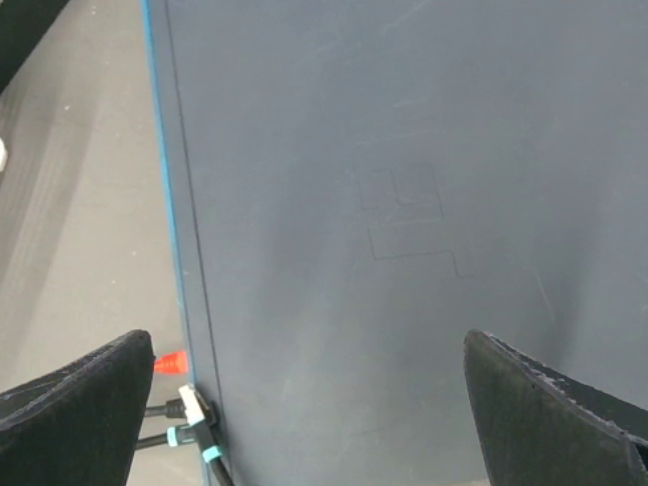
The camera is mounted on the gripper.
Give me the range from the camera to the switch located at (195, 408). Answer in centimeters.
About 28.0 centimeters

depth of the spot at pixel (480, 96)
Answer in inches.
About 10.2 inches

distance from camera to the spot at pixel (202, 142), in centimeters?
About 31.9 centimeters

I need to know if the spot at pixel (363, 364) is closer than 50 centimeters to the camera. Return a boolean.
True

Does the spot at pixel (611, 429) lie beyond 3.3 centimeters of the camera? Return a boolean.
True

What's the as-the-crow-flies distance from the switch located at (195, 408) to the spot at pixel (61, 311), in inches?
About 7.4 inches

